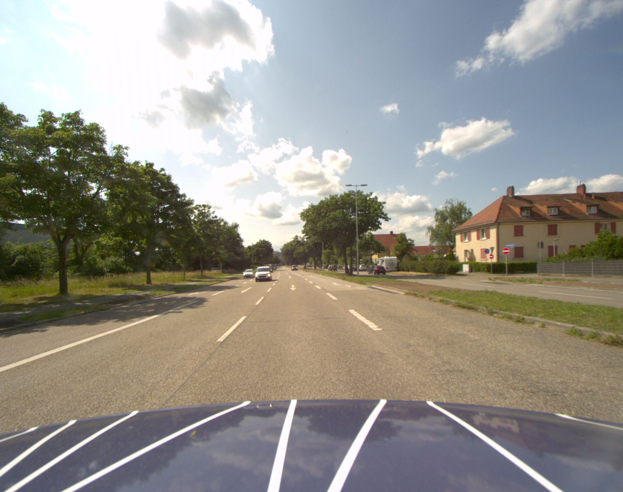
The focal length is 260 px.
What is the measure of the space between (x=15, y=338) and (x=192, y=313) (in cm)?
503

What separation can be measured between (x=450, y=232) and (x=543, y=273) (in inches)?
1152

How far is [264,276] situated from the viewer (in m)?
30.1

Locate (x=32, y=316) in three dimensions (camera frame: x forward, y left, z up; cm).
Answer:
(981, 1136, -287)

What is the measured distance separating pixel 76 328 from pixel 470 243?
44708 mm

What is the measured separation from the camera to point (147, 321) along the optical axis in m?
9.01

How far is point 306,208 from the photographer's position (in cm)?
3819

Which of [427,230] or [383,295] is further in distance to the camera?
[427,230]

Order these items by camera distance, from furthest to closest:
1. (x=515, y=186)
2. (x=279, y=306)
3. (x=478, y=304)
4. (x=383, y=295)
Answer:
1. (x=515, y=186)
2. (x=383, y=295)
3. (x=279, y=306)
4. (x=478, y=304)

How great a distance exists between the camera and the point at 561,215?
36.3m

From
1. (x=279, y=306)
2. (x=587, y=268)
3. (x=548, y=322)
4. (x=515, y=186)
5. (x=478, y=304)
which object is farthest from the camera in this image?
(x=515, y=186)

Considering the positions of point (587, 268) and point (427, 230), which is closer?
point (587, 268)

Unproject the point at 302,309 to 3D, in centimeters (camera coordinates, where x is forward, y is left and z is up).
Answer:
(1020, 38, -250)

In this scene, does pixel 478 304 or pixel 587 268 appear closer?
pixel 478 304

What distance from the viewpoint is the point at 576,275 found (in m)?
22.5

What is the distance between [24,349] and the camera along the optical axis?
581 centimetres

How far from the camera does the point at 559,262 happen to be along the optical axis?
78.6 feet

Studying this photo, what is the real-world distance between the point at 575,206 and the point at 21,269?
68.6 metres

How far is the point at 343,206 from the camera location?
3141cm

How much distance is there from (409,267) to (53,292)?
42.7m

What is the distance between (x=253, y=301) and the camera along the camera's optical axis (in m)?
13.3

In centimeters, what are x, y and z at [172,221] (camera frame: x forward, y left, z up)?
(2793, 1512, 262)

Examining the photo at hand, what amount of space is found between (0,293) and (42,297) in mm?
3369
